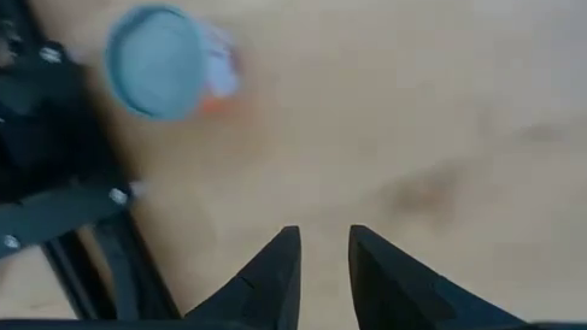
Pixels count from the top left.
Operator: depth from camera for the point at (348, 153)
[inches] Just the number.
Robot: 10.5
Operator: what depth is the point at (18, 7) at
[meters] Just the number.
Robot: 0.275
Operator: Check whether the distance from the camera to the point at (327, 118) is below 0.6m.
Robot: yes
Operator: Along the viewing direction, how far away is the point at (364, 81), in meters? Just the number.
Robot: 0.258
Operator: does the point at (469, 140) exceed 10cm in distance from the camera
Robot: yes
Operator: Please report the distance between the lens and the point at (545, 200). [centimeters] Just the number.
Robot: 25.0
